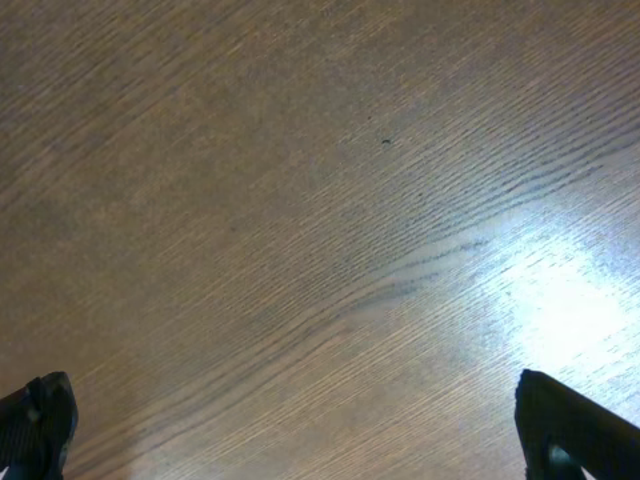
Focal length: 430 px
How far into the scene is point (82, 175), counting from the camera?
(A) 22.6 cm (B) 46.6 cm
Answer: (A)
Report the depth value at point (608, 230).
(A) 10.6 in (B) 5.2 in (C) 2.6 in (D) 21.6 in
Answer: (A)
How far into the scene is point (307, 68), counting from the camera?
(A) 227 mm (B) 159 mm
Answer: (A)
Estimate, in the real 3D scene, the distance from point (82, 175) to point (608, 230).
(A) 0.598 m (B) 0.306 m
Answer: (B)
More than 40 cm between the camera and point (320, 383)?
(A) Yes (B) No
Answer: (B)
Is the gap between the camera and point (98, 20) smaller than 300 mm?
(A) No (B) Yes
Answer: (B)
